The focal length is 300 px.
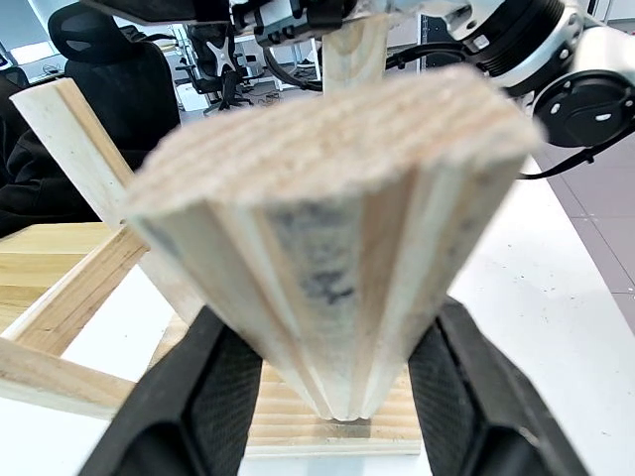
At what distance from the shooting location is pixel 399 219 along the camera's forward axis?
4.7 cm

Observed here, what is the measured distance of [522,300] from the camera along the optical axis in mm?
288

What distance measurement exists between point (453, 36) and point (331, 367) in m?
0.25

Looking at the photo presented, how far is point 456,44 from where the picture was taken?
0.23m

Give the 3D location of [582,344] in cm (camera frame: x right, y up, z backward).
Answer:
(21.5, -7.0, -25.1)

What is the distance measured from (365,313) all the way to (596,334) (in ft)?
0.99

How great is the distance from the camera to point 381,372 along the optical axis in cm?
8.9

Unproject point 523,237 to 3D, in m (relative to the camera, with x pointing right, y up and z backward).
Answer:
(0.228, 0.027, -0.348)

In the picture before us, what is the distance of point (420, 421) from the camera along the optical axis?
3.17 inches

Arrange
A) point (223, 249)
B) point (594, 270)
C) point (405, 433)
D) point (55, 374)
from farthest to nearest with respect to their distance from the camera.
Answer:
point (594, 270) → point (405, 433) → point (55, 374) → point (223, 249)

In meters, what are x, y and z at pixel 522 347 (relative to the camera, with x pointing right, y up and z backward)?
(0.166, -0.074, -0.255)

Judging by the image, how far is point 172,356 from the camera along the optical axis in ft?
0.20

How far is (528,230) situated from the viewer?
0.36 m

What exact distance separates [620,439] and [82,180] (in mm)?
394

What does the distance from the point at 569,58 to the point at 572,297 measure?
0.20 m

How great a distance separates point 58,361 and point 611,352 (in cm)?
36.9

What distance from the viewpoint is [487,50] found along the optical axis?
217 mm

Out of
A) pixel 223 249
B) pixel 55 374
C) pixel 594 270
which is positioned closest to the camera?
pixel 223 249

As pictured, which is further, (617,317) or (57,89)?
(617,317)

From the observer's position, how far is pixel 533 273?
0.31m

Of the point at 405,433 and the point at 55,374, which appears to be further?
the point at 405,433

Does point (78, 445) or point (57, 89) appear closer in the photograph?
point (57, 89)
